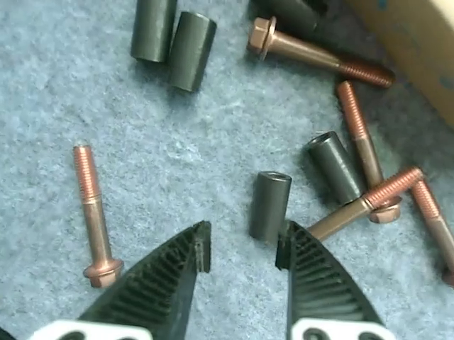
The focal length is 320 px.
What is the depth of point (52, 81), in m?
0.165
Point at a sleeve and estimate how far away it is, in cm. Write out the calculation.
Pixel: (269, 205)
Edges: (251, 204), (286, 210)
Span in the image = √((286 - 251)² + (210 - 204)²) = 36 px
Actual span ≈ 1.8 cm
Distance from the camera = focal length × actual span / span in the image = 320 × 1.8 / 36 = 16.0 cm
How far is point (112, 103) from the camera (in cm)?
16.7
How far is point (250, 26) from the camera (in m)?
0.160
